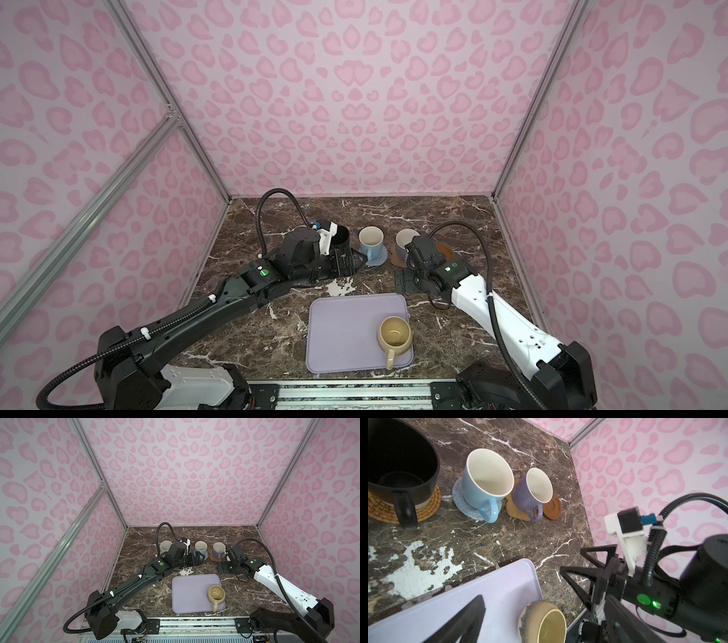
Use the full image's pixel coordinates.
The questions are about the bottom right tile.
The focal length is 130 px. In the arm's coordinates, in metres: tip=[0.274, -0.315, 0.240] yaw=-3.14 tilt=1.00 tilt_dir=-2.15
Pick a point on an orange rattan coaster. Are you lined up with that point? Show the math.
Orange rattan coaster: pixel (427, 509)
Going straight down, the gripper lands at: (469, 585)
Offset right in the picture ≈ -0.092 m
Offset up in the picture ≈ 0.130 m
Picture right, in the arm's axes = (cos(yaw), sin(yaw)) = (cos(-3.14), sin(-3.14)) = (-1.000, -0.002)
Picture up, in the arm's axes = (-sin(yaw), cos(yaw)) = (0.002, -1.000)
Move = offset right × picture right + offset up × picture up = -0.092 × (-1.000, -0.002) + 0.130 × (0.002, -1.000) = (0.092, -0.130) m
New position = tip + move = (0.274, -0.315) + (0.092, -0.130) = (0.366, -0.445) m
Length of the move = √(0.092² + (-0.130)²) = 0.159 m
Lined up (within 0.02 m)? 0.159 ≥ 0.02, so no
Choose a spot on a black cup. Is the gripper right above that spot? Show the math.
Black cup: pixel (400, 467)
Going straight down, the gripper lands at: (469, 585)
Offset right in the picture ≈ -0.136 m
Offset up in the picture ≈ 0.182 m
Picture right, in the arm's axes = (cos(yaw), sin(yaw)) = (cos(-3.14), sin(-3.14)) = (-1.000, -0.002)
Picture up, in the arm's axes = (-sin(yaw), cos(yaw)) = (0.002, -1.000)
Move = offset right × picture right + offset up × picture up = -0.136 × (-1.000, -0.002) + 0.182 × (0.002, -1.000) = (0.136, -0.182) m
New position = tip + move = (0.274, -0.315) + (0.136, -0.182) = (0.410, -0.497) m
Length of the move = √(0.136² + (-0.182)²) = 0.227 m
Lined up (within 0.02 m)? 0.227 ≥ 0.02, so no
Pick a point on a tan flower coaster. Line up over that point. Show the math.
Tan flower coaster: pixel (513, 511)
Going straight down, the gripper lands at: (469, 585)
Offset right in the picture ≈ 0.083 m
Offset up in the picture ≈ 0.178 m
Picture right, in the arm's axes = (cos(yaw), sin(yaw)) = (cos(-3.14), sin(-3.14)) = (-1.000, -0.002)
Picture up, in the arm's axes = (-sin(yaw), cos(yaw)) = (0.002, -1.000)
Move = offset right × picture right + offset up × picture up = 0.083 × (-1.000, -0.002) + 0.178 × (0.002, -1.000) = (-0.083, -0.178) m
New position = tip + move = (0.274, -0.315) + (-0.083, -0.178) = (0.191, -0.493) m
Length of the move = √((-0.083)² + (-0.178)²) = 0.196 m
Lined up already (within 0.02 m)? 0.196 ≥ 0.02, so no
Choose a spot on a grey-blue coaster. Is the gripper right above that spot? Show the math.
Grey-blue coaster: pixel (461, 503)
Going straight down, the gripper lands at: (469, 585)
Offset right in the picture ≈ -0.041 m
Offset up in the picture ≈ 0.158 m
Picture right, in the arm's axes = (cos(yaw), sin(yaw)) = (cos(-3.14), sin(-3.14)) = (-1.000, -0.002)
Picture up, in the arm's axes = (-sin(yaw), cos(yaw)) = (0.002, -1.000)
Move = offset right × picture right + offset up × picture up = -0.041 × (-1.000, -0.002) + 0.158 × (0.002, -1.000) = (0.041, -0.158) m
New position = tip + move = (0.274, -0.315) + (0.041, -0.158) = (0.315, -0.473) m
Length of the move = √(0.041² + (-0.158)²) = 0.163 m
Lined up (within 0.02 m)? 0.163 ≥ 0.02, so no
